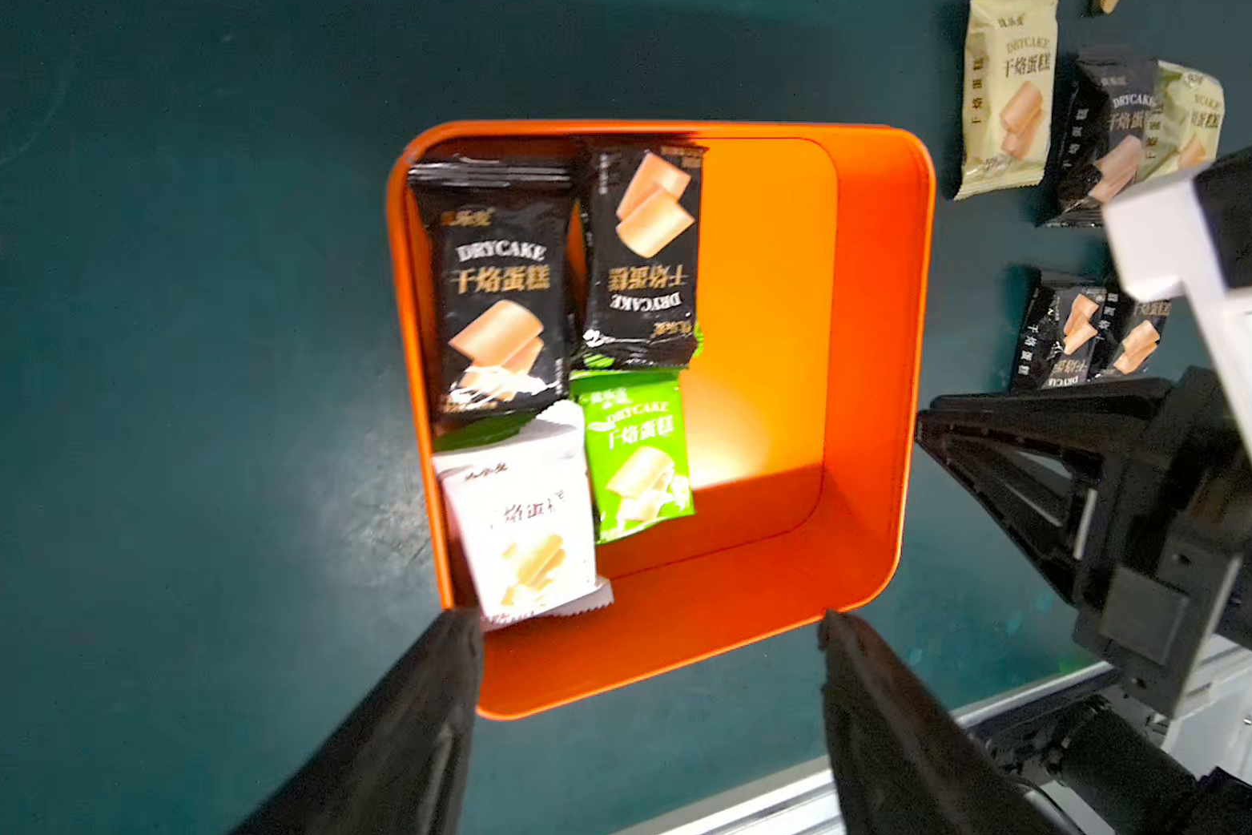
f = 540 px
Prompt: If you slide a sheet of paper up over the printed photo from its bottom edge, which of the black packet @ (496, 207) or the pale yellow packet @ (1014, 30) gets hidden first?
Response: the black packet

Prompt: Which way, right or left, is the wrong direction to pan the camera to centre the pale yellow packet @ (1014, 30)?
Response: left

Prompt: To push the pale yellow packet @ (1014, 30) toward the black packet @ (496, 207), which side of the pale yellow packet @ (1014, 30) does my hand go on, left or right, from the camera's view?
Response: right

